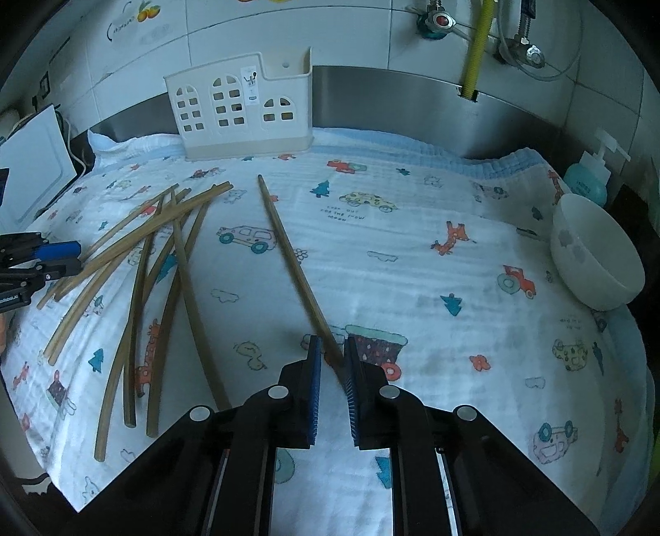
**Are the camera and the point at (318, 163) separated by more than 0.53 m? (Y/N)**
N

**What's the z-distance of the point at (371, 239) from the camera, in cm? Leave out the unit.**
19.0

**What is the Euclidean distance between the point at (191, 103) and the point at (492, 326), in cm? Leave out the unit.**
39.3

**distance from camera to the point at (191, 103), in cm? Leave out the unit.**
22.9

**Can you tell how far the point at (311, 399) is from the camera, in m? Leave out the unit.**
0.075

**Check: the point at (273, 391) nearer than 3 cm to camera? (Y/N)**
N

